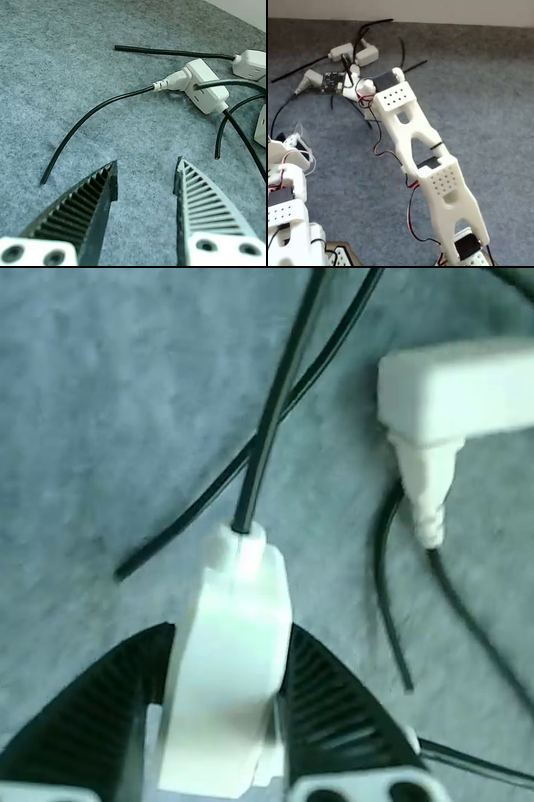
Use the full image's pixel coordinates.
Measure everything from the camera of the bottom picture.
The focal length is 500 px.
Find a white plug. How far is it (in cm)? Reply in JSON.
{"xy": [230, 670], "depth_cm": 10.4}
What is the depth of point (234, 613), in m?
0.102
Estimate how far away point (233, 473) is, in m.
0.154
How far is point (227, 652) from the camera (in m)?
0.103
